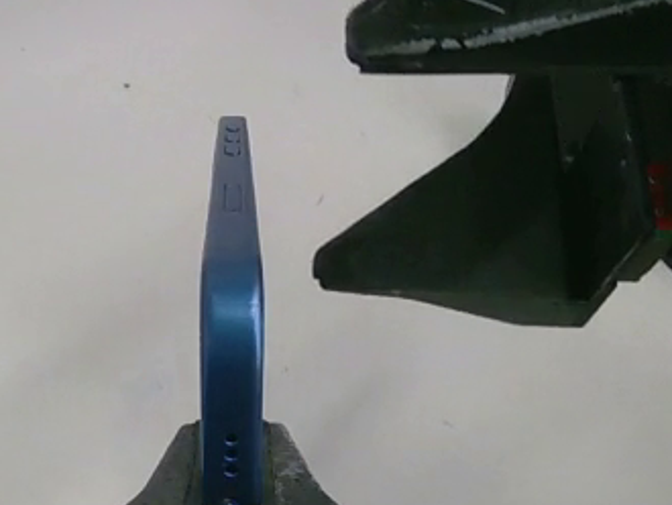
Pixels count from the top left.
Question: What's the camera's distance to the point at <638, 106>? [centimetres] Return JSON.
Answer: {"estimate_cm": 23.6}

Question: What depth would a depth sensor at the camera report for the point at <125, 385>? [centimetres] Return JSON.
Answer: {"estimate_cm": 44.6}

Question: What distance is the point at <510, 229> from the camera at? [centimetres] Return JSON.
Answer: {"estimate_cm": 25.6}

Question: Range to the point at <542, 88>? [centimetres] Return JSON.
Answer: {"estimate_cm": 28.0}

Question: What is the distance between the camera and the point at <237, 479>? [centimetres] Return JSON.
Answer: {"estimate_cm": 10.2}

